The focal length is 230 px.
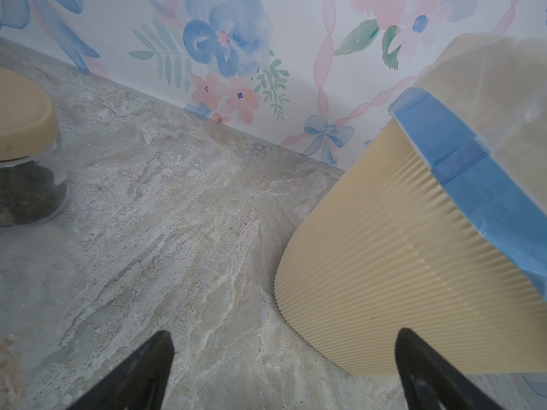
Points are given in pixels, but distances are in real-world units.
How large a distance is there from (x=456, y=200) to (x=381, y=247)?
64 millimetres

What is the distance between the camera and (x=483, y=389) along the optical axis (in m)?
0.410

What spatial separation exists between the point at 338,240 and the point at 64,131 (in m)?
0.380

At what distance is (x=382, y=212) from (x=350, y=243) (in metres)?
0.042

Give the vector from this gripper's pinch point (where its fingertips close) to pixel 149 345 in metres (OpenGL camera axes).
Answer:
(-0.047, 0.007, 0.014)

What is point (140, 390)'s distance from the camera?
7.3 centimetres

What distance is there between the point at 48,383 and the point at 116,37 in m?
0.456

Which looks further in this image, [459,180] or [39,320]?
[39,320]

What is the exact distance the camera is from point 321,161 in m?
0.660

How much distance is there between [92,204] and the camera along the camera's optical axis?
11.14 inches

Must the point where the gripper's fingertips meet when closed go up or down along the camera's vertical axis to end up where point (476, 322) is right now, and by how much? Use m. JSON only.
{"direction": "down", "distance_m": 0.024}

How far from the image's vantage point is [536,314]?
0.129m

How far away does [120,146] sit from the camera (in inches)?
13.77

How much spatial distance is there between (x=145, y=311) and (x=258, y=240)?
0.568ft

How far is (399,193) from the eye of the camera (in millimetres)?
161

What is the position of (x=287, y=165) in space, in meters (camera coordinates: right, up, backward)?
(0.033, 0.084, -0.533)

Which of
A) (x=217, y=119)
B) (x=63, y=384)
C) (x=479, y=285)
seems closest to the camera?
(x=479, y=285)

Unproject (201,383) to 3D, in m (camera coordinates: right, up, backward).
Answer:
(-0.072, -0.169, -0.231)

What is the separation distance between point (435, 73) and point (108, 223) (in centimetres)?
34.9

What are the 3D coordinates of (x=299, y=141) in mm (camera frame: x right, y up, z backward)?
(69, 155, -598)

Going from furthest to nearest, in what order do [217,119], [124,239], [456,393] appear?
[217,119], [124,239], [456,393]

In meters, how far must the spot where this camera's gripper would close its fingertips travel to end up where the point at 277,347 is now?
0.222

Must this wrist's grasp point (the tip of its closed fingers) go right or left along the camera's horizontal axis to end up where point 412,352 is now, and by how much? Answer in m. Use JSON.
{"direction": "right", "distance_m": 0.046}

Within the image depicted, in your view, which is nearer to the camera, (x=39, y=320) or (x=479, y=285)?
(x=479, y=285)

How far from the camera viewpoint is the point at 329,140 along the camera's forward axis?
2.007 ft

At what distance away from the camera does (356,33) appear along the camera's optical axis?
43.6cm

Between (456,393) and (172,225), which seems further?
(172,225)
